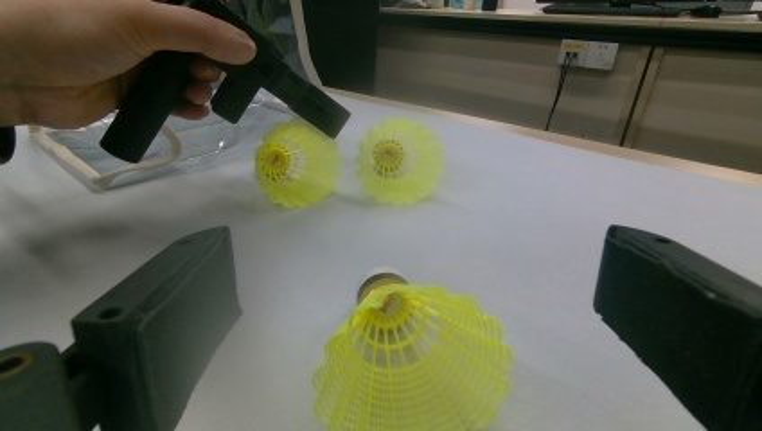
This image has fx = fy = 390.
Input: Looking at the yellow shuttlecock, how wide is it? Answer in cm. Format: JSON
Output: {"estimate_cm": 6.0}
